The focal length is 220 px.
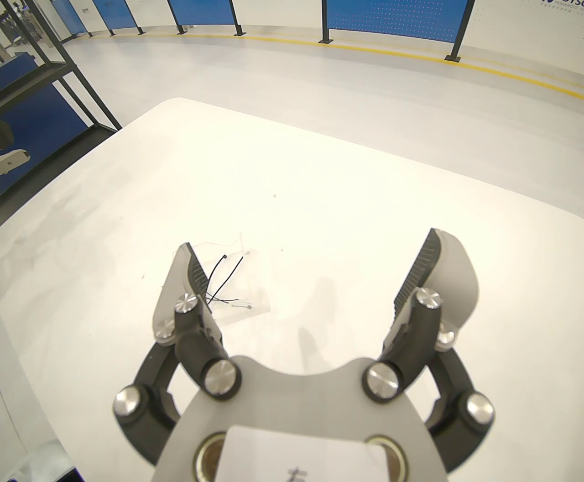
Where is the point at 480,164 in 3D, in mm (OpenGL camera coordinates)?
(1061, 402, -1296)

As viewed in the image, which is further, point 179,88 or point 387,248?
point 179,88

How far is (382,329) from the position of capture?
0.807 feet

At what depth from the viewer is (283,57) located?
245.3cm

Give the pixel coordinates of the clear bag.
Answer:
(247, 292)

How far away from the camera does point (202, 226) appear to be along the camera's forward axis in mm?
345

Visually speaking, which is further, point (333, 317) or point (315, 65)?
point (315, 65)

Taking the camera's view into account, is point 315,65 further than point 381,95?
Yes

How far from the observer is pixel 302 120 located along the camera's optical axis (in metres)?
1.729

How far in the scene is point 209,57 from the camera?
8.716 ft

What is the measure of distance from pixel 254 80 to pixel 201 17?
2142 mm

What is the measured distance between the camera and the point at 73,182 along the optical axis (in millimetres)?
436

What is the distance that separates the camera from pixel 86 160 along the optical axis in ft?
1.562

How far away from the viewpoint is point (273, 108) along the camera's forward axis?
73.60 inches

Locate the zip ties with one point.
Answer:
[226,277]

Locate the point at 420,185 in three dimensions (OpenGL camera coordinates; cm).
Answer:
(18.8, 7.4, -35.0)

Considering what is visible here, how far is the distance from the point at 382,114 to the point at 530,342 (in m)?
1.796

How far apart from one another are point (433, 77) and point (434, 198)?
2.243 meters

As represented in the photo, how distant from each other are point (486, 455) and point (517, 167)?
164.9 cm
